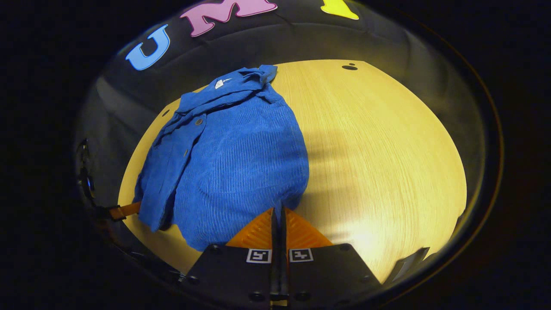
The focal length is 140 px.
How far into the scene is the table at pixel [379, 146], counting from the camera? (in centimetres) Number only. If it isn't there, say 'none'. 15.4
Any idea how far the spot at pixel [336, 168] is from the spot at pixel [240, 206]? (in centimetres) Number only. 12.6
